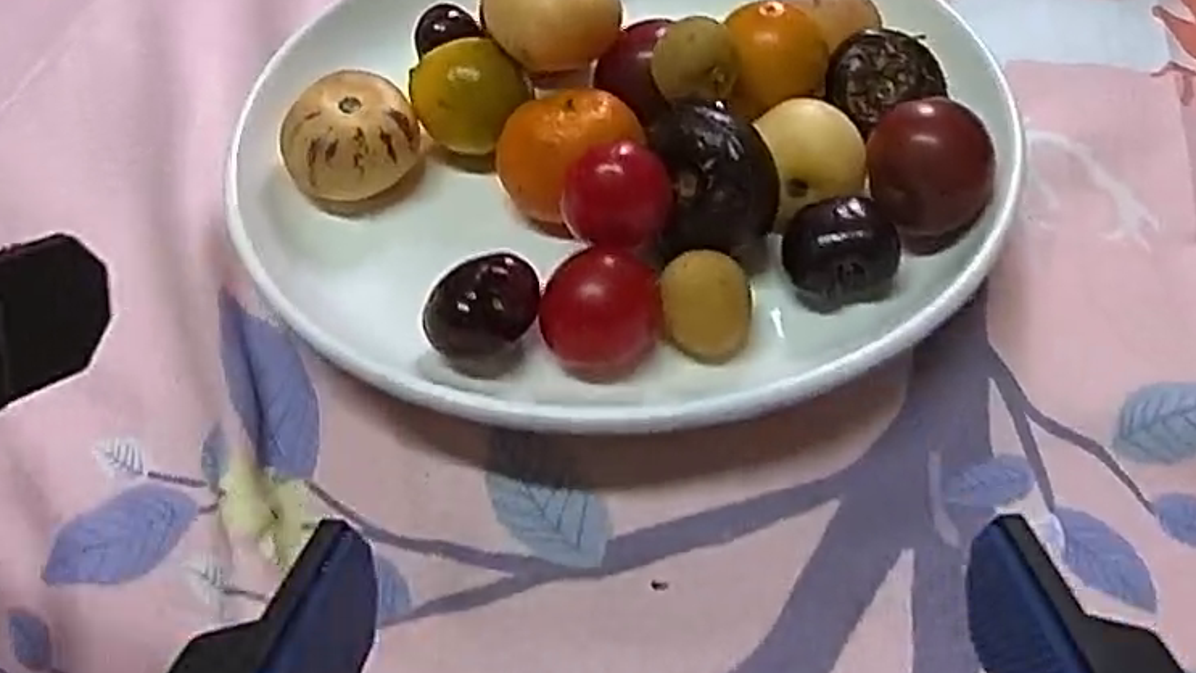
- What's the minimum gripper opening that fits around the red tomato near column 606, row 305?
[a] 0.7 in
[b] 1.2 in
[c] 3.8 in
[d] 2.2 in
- [b] 1.2 in
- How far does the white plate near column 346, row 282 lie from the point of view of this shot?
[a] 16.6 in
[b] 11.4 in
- [b] 11.4 in
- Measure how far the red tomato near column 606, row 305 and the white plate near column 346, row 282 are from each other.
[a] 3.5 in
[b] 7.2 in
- [a] 3.5 in
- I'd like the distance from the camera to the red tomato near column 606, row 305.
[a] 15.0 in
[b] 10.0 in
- [b] 10.0 in
